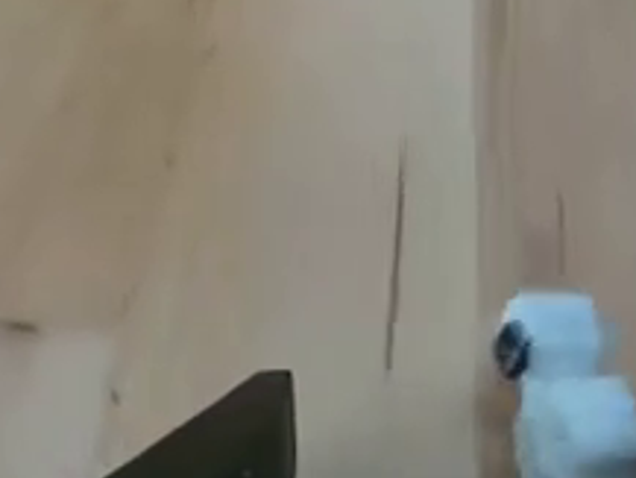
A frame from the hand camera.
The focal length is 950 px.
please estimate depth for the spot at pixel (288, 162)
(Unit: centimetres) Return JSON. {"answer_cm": 13.9}
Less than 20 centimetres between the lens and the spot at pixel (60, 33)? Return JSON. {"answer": true}
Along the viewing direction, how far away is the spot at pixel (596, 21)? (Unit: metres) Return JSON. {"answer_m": 0.159}
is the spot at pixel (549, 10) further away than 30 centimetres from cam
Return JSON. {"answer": false}
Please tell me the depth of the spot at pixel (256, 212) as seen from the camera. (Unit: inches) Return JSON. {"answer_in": 5.3}
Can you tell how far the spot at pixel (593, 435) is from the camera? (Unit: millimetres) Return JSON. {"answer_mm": 99}
